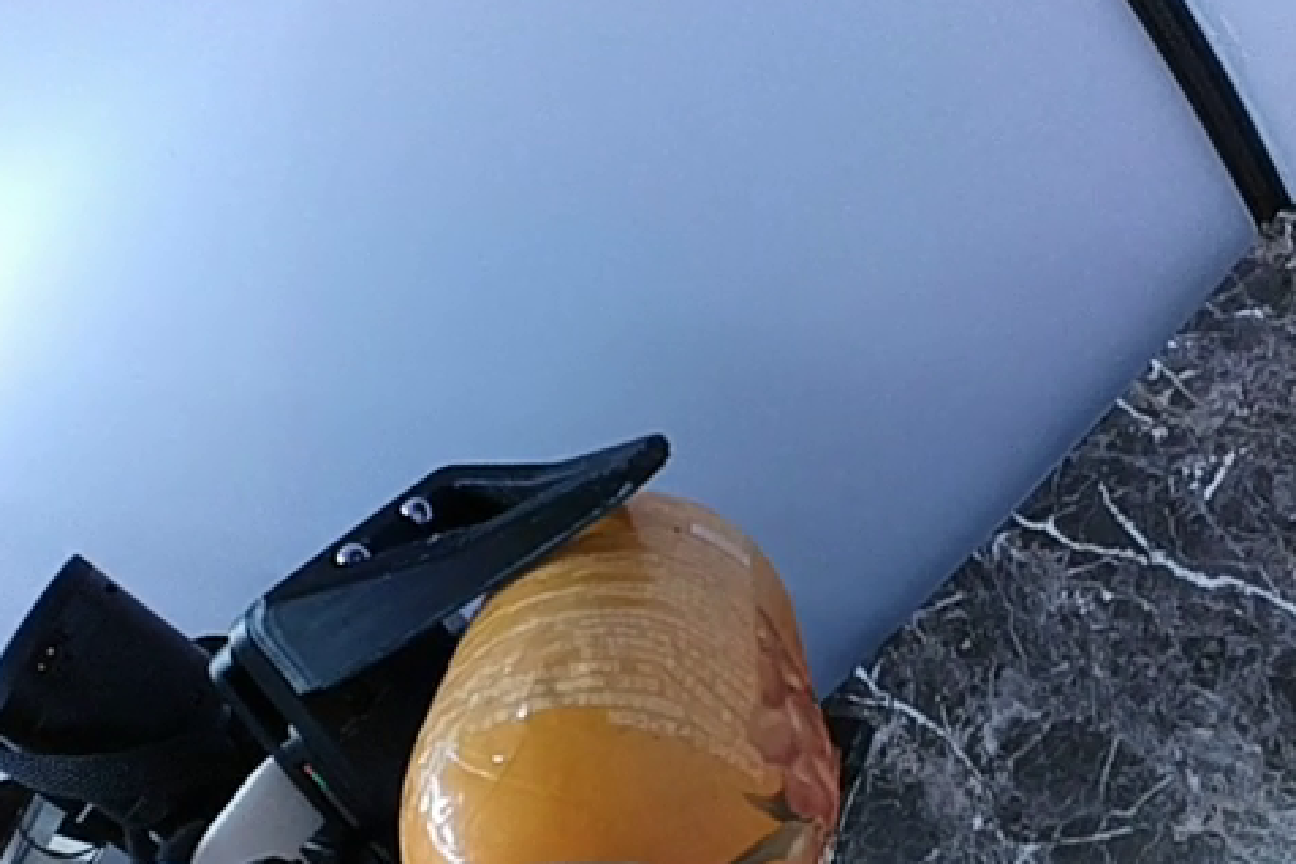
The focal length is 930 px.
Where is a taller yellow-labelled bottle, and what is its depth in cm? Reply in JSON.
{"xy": [620, 794], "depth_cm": 10.9}
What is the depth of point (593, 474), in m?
0.16
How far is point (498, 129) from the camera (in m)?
0.53
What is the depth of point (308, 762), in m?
0.17
